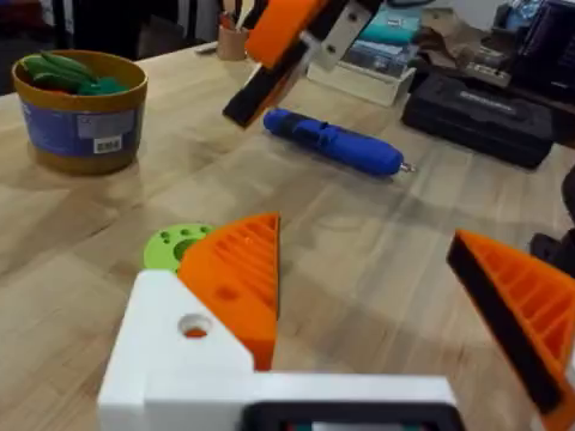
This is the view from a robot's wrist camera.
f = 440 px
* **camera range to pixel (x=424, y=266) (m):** 0.474
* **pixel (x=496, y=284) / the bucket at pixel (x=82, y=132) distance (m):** 0.403
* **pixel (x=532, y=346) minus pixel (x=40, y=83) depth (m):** -0.303
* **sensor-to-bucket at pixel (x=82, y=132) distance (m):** 0.421
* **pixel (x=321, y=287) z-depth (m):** 0.412
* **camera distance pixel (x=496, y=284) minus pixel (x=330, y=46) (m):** -0.207
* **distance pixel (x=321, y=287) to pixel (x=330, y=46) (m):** 0.211
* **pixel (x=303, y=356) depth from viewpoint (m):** 0.346
